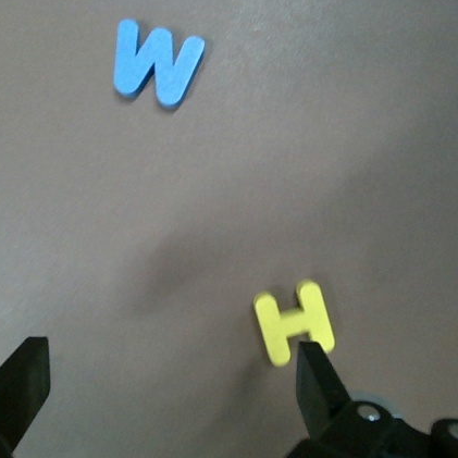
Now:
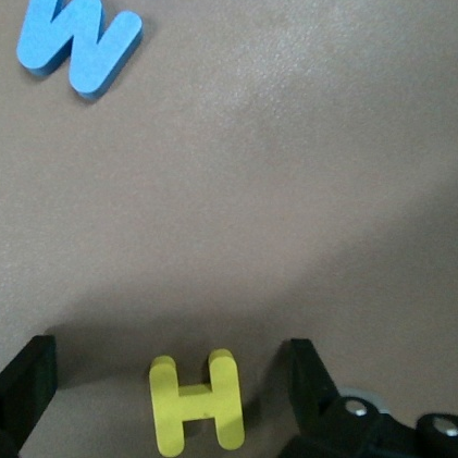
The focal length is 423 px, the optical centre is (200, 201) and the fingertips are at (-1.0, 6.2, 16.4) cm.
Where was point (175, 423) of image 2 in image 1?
[281, 339]
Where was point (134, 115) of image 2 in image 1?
[207, 114]
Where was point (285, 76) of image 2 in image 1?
[319, 63]
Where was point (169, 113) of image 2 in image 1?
[233, 108]
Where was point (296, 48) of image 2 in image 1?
[323, 39]
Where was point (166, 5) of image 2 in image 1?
[219, 26]
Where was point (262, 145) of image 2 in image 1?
[310, 118]
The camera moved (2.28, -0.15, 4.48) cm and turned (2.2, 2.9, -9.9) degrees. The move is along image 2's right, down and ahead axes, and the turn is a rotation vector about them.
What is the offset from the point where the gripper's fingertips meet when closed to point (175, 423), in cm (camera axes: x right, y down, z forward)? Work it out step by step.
Same point in image 1: (281, 339)
Lens distortion: small
With the camera's turn undone = (281, 339) rotated by (-2.2, -2.9, 9.9) degrees = (234, 366)
Parallax in x = 234 - 175 = 59 px
Pixels from centre = 234 - 200 = 34 px
Depth = (focal length × move right - pixels from centre × move ahead) / parallax = (423 × 2.28 - 34 × 4.48) / 59 = (964.44 - 152.32) / 59 = 812.12 / 59 = 13.8 cm
Right of the camera = (x - centre x) × depth / focal length = (175 - 200) × 13.8 / 423 = -0.8 cm
Down from the camera = (y - centre y) × depth / focal length = (423 - 201) × 13.8 / 423 = 7.2 cm
From the fingertips = (right, down, depth) - fingertips = (-0.8, 7.2, 13.8) - (-1.0, 6.2, 16.4) = (0.2, 1.0, -2.6) cm
Between the fingers? maybe
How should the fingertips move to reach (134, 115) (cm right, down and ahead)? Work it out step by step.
Same point in image 1: (207, 114)
Lens distortion: small
With the camera's turn undone = (207, 114) rotated by (-2.2, -2.9, 9.9) degrees = (199, 131)
Parallax in x = 199 - 134 = 65 px
Pixels from centre = 199 - 200 = -1 px
Depth = (focal length × move right - pixels from centre × move ahead) / parallax = (423 × 2.28 - (-1) × 4.48) / 65 = (964.44 - (-4.48)) / 65 = 968.92 / 65 = 14.9 cm
Right of the camera = (x - centre x) × depth / focal length = (134 - 200) × 14.9 / 423 = -2.3 cm
Down from the camera = (y - centre y) × depth / focal length = (115 - 201) × 14.9 / 423 = -3.0 cm
From the fingertips = (right, down, depth) - fingertips = (-2.3, -3.0, 14.9) - (-1.0, 6.2, 16.4) = (-1.3, -9.2, -1.5) cm
Between the fingers? no
